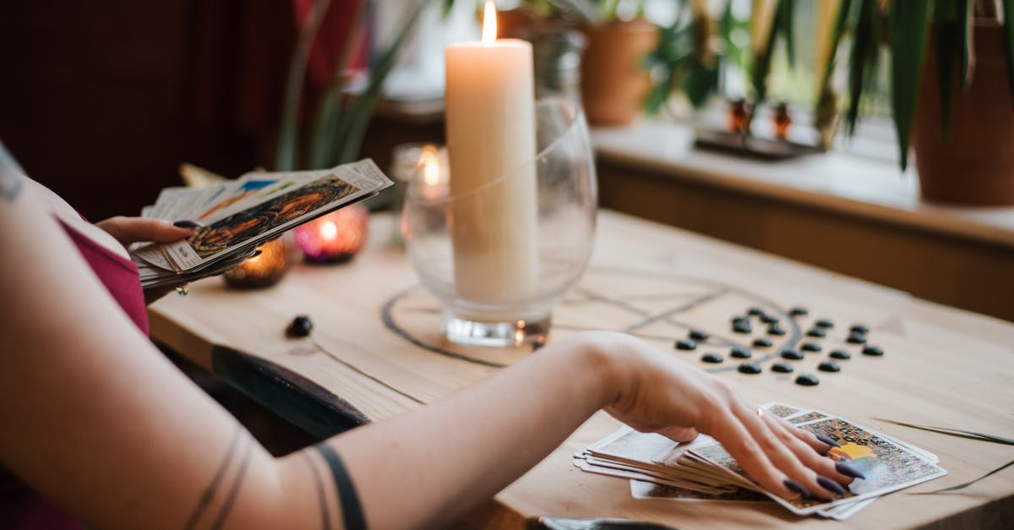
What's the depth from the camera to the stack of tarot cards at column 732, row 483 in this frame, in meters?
0.83
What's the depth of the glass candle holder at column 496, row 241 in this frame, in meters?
1.01
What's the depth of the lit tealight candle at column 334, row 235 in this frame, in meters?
1.22
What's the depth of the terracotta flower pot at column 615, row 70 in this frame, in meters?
1.77
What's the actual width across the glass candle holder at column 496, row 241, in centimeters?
14
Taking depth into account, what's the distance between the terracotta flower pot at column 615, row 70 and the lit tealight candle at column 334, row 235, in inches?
26
